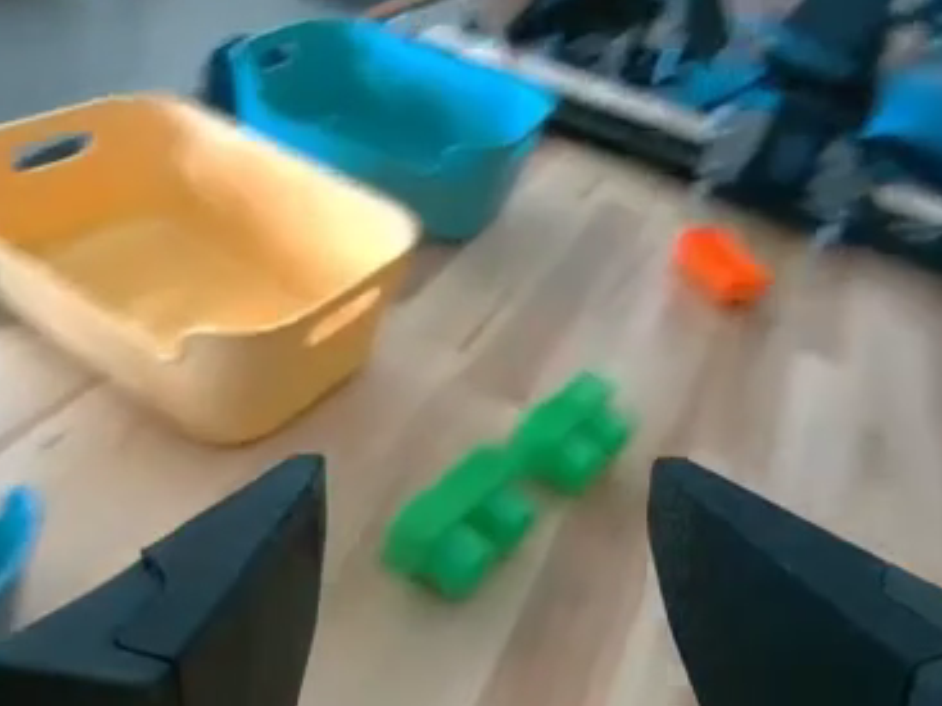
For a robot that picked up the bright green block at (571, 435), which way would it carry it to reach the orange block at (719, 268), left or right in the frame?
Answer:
right
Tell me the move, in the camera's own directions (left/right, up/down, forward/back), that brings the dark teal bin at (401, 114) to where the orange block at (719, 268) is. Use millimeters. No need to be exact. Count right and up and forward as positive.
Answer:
(+223, -131, -86)
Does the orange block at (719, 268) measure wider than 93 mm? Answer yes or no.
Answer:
No
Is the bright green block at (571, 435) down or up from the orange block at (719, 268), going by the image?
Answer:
down
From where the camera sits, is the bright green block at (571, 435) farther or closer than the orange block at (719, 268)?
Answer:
closer
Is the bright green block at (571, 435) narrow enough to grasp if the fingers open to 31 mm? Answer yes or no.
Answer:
No
